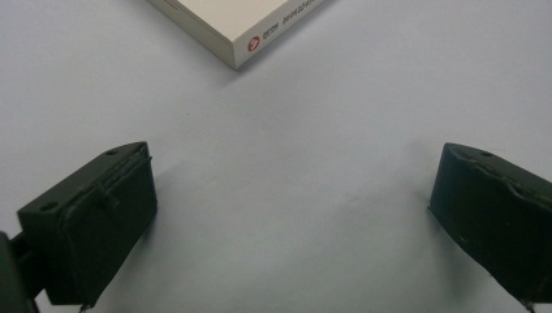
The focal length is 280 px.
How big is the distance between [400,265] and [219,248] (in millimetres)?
56

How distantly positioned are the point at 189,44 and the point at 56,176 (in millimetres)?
71

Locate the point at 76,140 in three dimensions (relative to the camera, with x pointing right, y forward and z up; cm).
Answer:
(-7.2, 10.1, 0.6)

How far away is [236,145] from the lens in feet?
0.332

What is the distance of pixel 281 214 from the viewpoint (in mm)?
92

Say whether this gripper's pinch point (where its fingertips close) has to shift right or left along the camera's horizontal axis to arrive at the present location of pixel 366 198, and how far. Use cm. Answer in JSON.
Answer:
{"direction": "right", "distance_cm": 2.0}

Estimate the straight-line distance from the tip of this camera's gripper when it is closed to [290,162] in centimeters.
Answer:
1.5

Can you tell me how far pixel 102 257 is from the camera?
0.202 ft

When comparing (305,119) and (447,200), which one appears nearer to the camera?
(447,200)

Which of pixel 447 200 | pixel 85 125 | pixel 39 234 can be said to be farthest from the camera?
pixel 85 125

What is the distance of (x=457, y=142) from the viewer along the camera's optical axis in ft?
0.339

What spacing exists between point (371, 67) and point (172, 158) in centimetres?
8.7

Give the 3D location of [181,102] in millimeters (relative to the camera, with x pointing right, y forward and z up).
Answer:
(-36, 108, 21)

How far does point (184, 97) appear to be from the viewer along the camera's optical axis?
0.359 ft

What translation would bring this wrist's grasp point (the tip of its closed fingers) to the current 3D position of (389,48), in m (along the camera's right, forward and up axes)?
(0.039, 0.009, 0.053)

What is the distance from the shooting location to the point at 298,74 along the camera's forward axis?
114 millimetres

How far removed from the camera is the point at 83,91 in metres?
0.110

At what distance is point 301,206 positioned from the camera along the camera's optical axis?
0.093m

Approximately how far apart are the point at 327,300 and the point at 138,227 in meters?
0.057

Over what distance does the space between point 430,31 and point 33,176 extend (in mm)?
167

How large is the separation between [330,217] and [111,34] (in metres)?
0.119

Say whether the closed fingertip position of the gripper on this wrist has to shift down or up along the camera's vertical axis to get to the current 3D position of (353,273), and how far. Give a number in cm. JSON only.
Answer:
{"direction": "down", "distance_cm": 2.9}

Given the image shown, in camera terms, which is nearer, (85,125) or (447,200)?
(447,200)

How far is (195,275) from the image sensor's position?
8.4cm

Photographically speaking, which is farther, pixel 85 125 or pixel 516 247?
pixel 85 125

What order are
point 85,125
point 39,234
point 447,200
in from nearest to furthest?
point 39,234, point 447,200, point 85,125

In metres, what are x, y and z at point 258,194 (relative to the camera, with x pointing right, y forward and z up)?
(-0.005, 0.094, -0.013)
